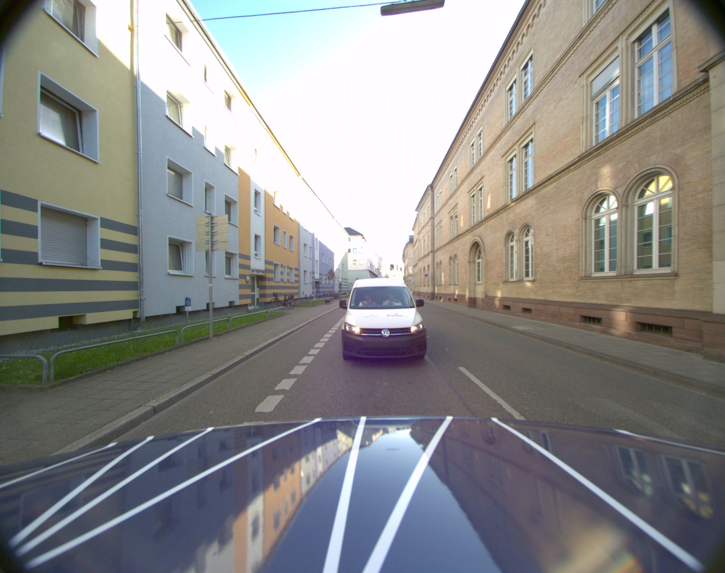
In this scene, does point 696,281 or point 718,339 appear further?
point 696,281

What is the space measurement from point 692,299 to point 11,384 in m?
13.0

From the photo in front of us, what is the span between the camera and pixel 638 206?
7064mm

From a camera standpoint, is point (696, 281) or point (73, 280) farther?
point (73, 280)

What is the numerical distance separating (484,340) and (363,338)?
5185 mm

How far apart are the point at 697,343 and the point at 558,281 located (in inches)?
184

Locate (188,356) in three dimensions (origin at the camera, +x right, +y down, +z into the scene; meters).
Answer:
(-4.11, 1.57, 5.95)

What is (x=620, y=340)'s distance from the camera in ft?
23.7

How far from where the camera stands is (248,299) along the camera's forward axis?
14.6 meters

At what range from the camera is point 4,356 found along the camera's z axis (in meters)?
5.04

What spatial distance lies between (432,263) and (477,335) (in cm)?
2287

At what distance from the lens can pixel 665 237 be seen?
666 centimetres

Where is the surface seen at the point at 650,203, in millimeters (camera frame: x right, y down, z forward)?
(7586, -2265, 6746)

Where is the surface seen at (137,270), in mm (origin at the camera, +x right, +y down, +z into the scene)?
(-6806, -561, 7648)

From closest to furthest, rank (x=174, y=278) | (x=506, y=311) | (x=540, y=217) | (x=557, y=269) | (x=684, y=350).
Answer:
(x=684, y=350), (x=174, y=278), (x=557, y=269), (x=540, y=217), (x=506, y=311)

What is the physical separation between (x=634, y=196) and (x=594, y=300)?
3.15m

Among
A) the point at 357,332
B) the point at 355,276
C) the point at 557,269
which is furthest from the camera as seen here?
the point at 355,276

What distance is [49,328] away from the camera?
5.63 metres

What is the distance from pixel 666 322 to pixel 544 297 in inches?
181

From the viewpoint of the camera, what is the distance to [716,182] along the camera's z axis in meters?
4.98

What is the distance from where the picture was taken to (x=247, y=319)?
1156 centimetres

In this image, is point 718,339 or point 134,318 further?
point 134,318

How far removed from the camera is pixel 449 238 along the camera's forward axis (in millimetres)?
24665
